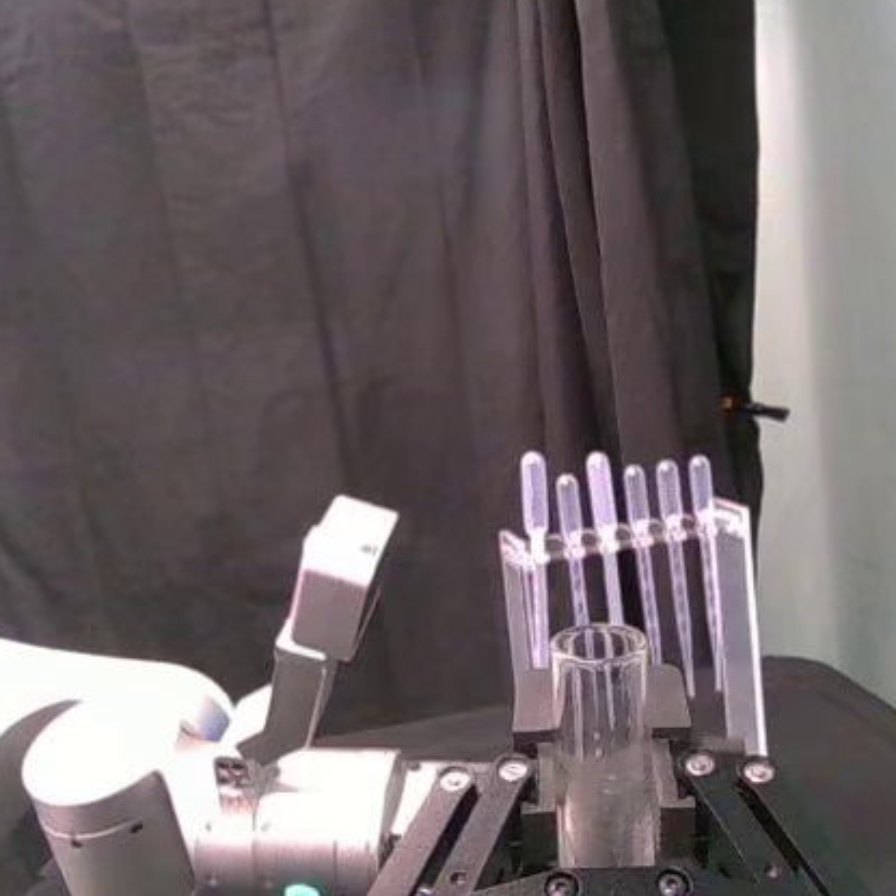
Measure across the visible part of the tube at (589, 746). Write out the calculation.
Actual size ≈ 1.6 cm
Endpoints: (556, 748), (649, 744)
Size in the image = sqrt((649 - 556)^2 + (748 - 744)^2) = 93 px
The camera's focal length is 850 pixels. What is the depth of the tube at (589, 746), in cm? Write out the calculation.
Distance = focal length * actual size / size in the image = 850 * 1.6 / 93 = 14.6 cm
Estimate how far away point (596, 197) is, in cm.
92.9
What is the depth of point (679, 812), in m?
0.14
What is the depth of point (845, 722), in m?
0.64
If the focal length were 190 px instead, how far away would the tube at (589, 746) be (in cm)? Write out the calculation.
Distance = focal length * actual size / size in the image = 190 * 1.6 / 93 = 3.3 cm
